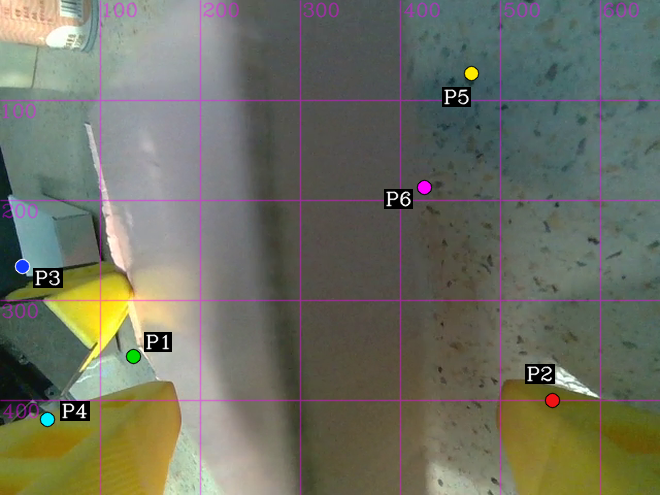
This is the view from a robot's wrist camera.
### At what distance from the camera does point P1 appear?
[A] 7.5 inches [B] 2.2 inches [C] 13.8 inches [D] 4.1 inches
C

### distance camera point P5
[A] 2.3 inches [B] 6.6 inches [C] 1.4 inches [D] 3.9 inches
D

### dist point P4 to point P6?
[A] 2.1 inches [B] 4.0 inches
B

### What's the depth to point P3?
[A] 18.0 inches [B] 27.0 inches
B

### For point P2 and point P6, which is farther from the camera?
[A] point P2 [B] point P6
B

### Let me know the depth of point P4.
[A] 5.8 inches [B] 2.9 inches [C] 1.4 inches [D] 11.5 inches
B

